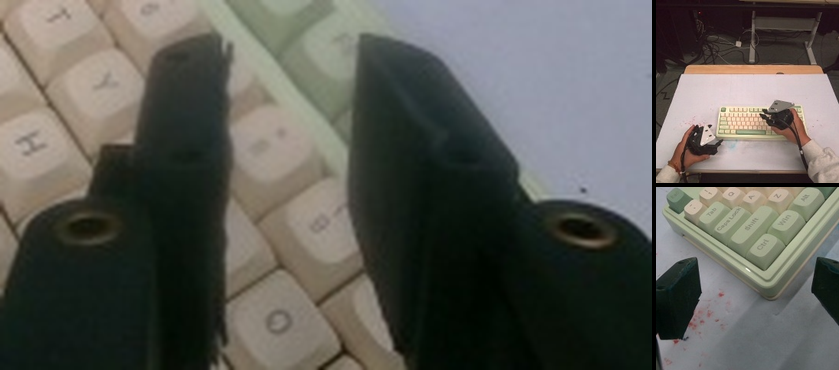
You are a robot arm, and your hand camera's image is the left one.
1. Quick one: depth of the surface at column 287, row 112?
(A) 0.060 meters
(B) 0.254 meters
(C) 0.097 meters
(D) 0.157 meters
(D)
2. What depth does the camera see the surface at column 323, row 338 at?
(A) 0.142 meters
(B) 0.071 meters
(A)
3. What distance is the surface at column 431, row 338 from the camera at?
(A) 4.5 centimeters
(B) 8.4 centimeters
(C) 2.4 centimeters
(B)
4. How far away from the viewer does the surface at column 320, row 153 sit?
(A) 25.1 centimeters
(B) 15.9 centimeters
(B)
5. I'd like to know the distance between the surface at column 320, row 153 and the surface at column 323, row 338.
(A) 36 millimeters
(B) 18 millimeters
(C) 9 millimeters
(A)
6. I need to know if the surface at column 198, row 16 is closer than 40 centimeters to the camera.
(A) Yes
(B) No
(A)
